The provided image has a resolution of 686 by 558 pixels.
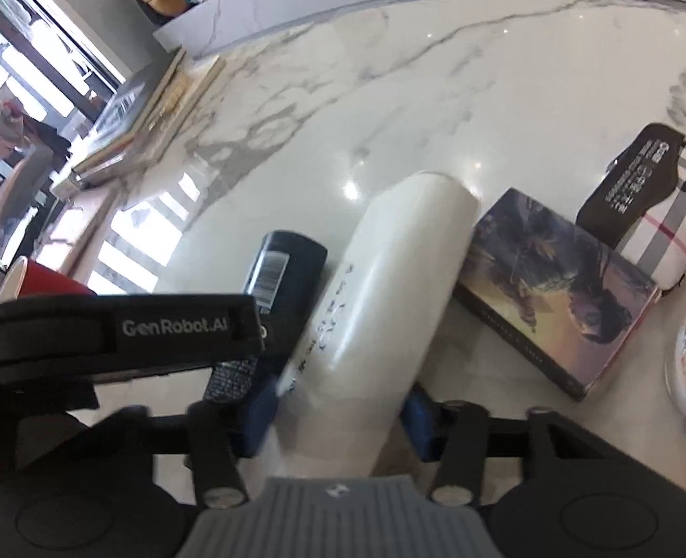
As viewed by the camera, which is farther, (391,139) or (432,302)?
(391,139)

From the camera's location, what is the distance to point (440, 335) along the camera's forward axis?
17.8cm

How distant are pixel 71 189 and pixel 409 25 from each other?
1.634 ft

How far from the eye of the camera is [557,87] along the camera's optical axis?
22.2cm

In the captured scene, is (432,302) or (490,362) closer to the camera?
(432,302)

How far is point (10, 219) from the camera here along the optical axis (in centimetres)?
122.0

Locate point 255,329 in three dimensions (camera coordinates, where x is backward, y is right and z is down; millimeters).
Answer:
(-120, -28, 16)

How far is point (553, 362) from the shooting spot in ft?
0.428

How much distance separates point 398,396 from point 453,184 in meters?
0.086

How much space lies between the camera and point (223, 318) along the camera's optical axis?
11.1cm

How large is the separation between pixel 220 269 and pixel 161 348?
0.594ft

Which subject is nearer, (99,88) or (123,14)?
(123,14)

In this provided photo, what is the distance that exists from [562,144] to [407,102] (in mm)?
123

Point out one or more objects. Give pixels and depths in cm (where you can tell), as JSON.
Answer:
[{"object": "white bottle", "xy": [387, 296], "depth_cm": 12.6}, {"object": "picture book", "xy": [553, 281], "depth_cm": 14.3}, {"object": "plaid glasses case", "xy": [658, 201]}, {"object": "dark bottle", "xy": [282, 269], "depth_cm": 19.4}]

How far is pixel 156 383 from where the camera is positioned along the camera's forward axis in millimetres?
242

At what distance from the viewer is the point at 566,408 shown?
0.138 metres

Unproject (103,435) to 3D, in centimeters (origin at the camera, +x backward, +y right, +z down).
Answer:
(-6.7, -5.1, 3.3)

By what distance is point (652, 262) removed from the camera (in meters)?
0.129
